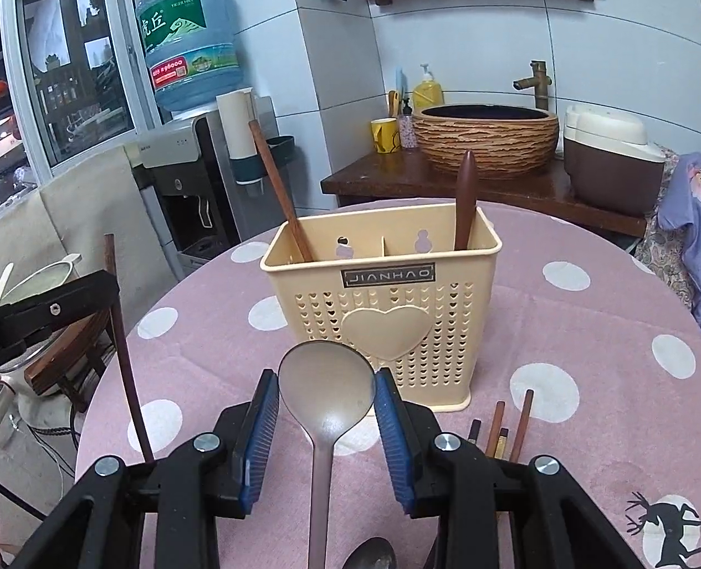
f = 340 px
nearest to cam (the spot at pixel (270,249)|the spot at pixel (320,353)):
The spot at pixel (320,353).
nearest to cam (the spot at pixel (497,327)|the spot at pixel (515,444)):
The spot at pixel (515,444).
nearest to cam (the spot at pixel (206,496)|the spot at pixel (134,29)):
The spot at pixel (206,496).
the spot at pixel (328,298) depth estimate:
20.6 cm.
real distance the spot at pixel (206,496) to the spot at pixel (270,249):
17.1 cm.
